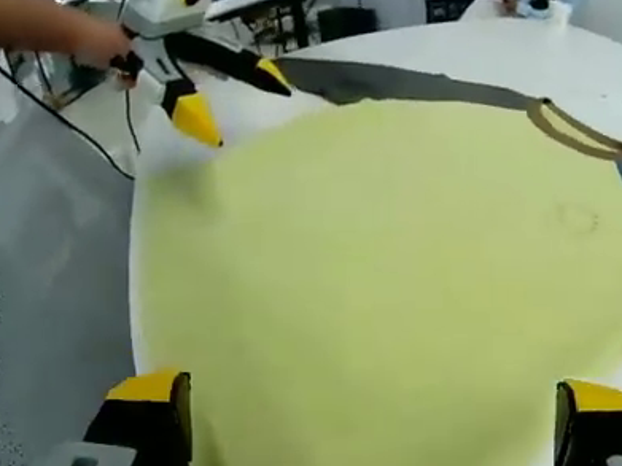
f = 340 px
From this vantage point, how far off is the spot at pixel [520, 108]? It's about 0.294 m away.
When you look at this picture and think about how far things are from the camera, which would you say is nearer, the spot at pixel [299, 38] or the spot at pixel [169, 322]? I'd say the spot at pixel [169, 322].
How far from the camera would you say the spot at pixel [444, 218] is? About 0.211 m.
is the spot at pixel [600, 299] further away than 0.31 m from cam no
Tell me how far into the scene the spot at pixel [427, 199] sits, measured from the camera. It's roughly 0.226 m from the lens.
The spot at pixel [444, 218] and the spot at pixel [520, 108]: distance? roughly 0.202 m
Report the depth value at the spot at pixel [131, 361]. Close to 0.191 m.
